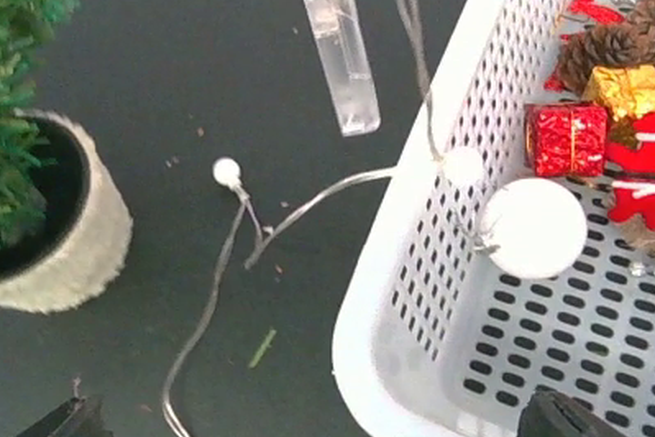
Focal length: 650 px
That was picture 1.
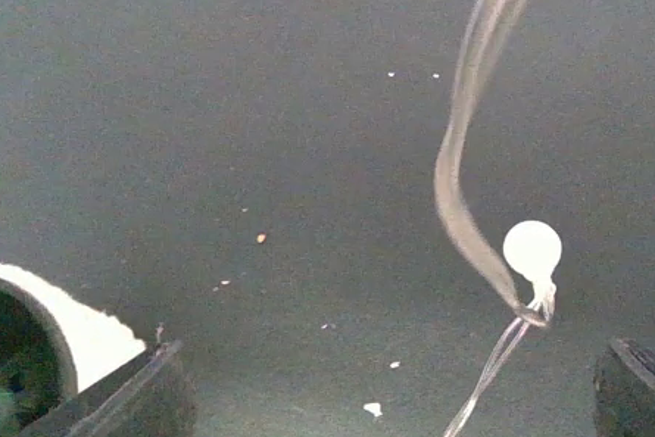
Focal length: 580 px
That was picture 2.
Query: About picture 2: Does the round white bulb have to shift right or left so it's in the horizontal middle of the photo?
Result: left
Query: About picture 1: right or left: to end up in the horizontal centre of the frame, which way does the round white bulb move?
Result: left
